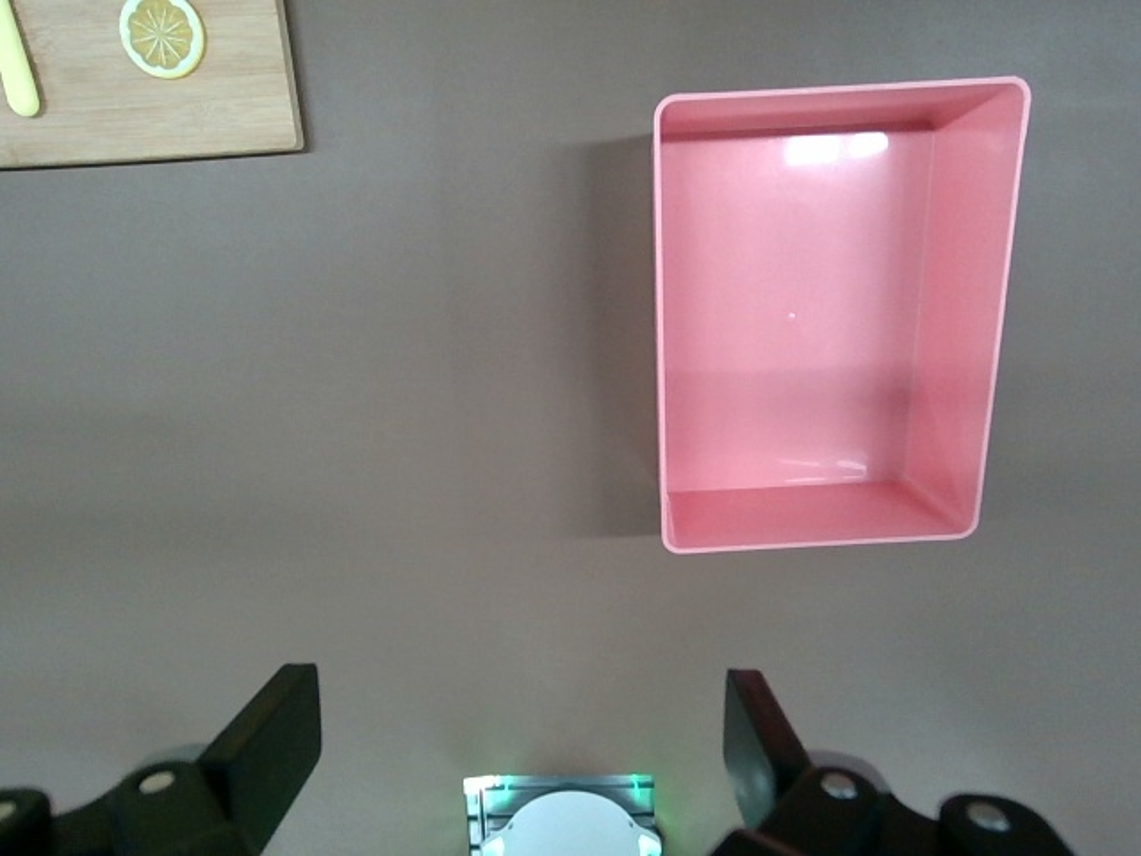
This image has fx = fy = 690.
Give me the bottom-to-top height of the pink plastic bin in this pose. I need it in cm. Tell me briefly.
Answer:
It stands 9.1 centimetres high.
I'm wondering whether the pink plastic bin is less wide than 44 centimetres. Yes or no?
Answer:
yes
